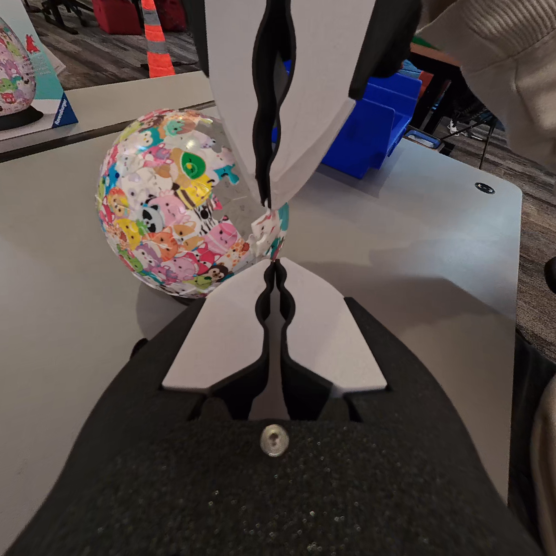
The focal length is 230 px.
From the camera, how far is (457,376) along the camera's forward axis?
20.3cm

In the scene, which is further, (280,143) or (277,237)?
(277,237)

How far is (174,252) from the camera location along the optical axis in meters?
0.124

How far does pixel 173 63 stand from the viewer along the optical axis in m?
2.576

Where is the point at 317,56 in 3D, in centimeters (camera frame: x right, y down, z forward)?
(1.3, -7.4, 7.8)

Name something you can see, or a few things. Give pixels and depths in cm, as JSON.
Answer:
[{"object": "grey table", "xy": [391, 240], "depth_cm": 29.9}]

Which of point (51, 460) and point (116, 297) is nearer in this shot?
point (51, 460)

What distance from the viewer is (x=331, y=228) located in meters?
0.297

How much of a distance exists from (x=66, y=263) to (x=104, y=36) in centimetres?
436.3

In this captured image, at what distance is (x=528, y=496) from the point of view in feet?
0.716

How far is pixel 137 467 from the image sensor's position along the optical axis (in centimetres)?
4.5

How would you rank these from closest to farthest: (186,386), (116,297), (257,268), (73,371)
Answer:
(186,386) → (257,268) → (73,371) → (116,297)

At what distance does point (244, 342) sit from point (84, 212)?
0.922 feet

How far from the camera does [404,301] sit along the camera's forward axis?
0.798 feet

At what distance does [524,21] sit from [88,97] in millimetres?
581

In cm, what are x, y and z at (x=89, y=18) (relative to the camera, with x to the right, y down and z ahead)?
(-256.4, -352.9, 317.4)

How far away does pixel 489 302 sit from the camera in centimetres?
25.9

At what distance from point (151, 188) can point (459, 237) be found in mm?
377
